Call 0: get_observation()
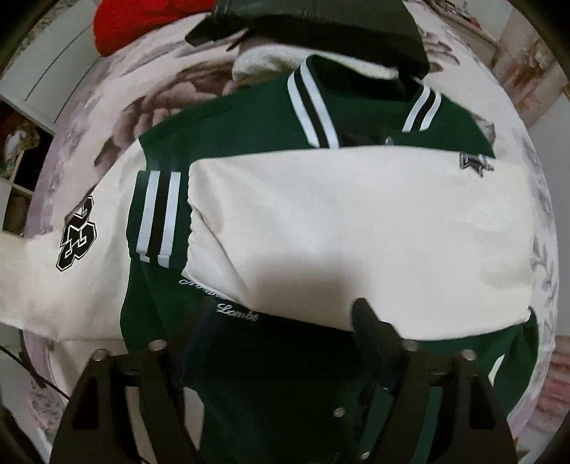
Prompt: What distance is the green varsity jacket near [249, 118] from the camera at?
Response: about 235 millimeters

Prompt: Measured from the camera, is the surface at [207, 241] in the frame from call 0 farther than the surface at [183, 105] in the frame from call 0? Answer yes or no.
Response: no

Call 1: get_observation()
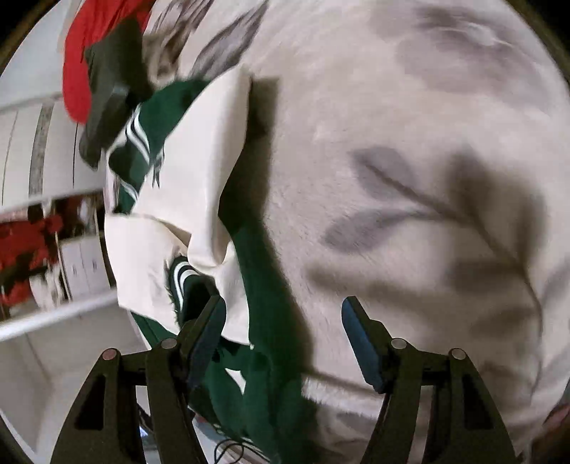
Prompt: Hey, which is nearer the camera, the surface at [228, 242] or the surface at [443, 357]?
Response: the surface at [443, 357]

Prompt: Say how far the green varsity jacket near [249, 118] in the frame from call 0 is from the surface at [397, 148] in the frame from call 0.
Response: about 177 millimeters

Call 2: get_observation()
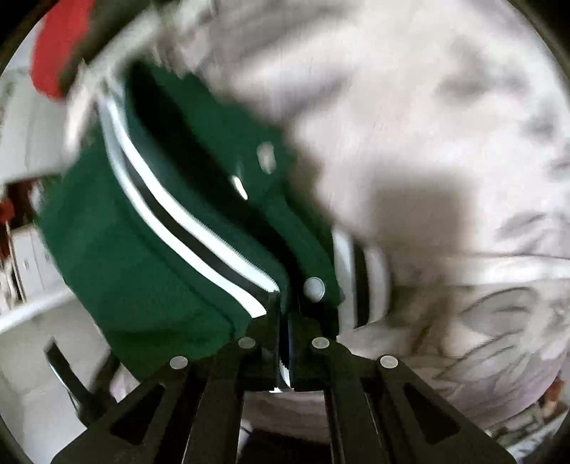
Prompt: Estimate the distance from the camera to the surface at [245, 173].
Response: about 111 millimeters

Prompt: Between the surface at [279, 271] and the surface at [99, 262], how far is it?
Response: about 183 millimeters

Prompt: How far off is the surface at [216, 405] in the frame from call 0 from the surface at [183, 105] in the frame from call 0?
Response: about 386 millimeters

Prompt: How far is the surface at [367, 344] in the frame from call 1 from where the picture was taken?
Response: about 72 millimeters

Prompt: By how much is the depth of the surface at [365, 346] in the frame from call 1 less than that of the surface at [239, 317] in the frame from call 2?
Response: 64 millimeters

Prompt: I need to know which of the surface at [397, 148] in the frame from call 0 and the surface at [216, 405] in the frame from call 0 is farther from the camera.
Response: the surface at [397, 148] in the frame from call 0

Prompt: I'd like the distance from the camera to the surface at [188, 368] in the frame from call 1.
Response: about 61 millimeters

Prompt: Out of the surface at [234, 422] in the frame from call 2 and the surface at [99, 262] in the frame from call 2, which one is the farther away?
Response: the surface at [99, 262] in the frame from call 2

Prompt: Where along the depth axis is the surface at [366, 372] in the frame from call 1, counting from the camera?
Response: about 69 millimeters

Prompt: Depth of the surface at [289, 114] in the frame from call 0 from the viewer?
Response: about 224 millimeters

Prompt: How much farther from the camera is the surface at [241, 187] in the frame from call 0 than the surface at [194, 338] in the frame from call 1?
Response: 134 millimeters

